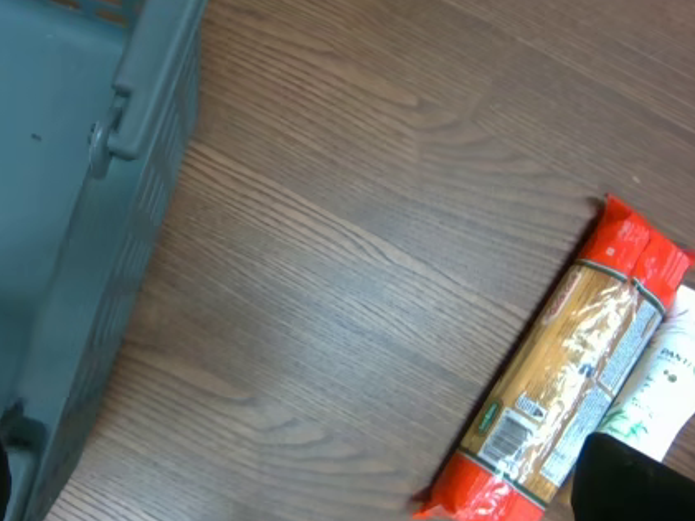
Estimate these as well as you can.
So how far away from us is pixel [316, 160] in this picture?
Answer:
Its depth is about 445 mm.
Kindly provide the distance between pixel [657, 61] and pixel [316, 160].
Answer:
I'd say 316 mm.
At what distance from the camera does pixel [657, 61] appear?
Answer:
Approximately 506 mm.
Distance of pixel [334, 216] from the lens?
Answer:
Close to 444 mm.
